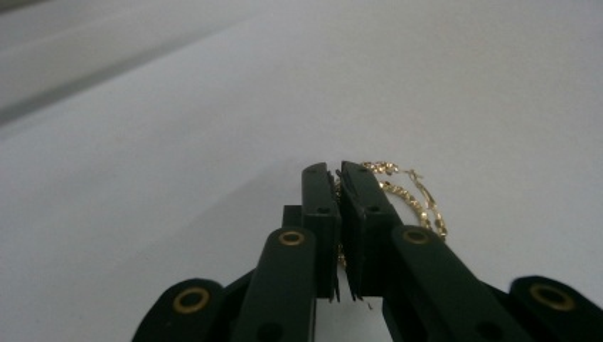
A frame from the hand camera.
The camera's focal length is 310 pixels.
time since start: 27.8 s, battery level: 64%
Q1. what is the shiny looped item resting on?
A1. it's resting on a plain white surface.

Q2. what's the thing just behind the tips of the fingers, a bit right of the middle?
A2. it's a thin gold-colored loop that looks like a piece of jewelry, maybe a hoop earring or chain.

Q3. Given point 171,241 and point 398,245, return the one closer to the camera.
A3. point 398,245

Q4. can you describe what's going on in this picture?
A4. a black two-fingered gripper reaches in from the bottom toward a small gold-colored loop that looks like jewelry. the loop sits on a plain white surface, partly hidden behind the fingers. there's a grayish band in the top left, and the rest is pretty empty.

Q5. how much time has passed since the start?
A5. 27.8 seconds have passed since the start.

